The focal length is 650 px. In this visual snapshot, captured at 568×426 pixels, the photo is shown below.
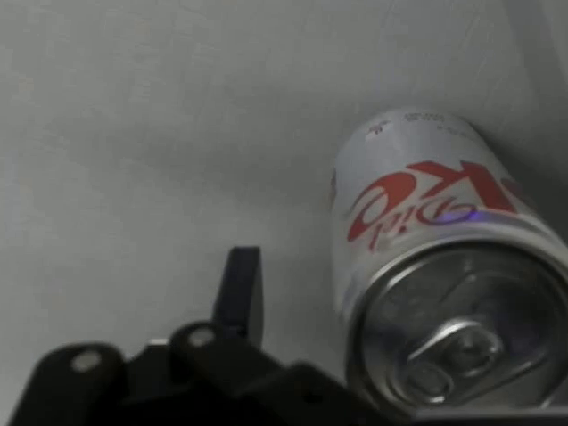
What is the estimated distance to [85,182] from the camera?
0.795ft

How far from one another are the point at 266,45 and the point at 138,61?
44 mm

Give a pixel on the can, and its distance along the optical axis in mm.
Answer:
[429, 186], 150 mm

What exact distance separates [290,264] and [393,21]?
0.318 feet

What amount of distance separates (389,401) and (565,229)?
12.8 centimetres

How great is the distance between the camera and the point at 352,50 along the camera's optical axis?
215mm

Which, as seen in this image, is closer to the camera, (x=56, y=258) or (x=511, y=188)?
(x=511, y=188)

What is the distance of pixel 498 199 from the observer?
142mm

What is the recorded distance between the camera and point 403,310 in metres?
0.134

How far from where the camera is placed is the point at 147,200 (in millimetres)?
243

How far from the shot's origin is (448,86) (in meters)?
0.218

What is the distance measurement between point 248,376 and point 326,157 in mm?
138

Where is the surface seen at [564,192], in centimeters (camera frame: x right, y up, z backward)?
(10.1, 0.8, -22.9)

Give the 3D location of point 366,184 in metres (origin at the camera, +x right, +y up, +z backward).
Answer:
(0.022, 0.008, -0.170)

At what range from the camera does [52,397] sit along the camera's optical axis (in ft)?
0.326

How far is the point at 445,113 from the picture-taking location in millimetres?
210

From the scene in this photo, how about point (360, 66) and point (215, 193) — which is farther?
point (215, 193)

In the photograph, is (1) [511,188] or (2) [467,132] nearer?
(1) [511,188]
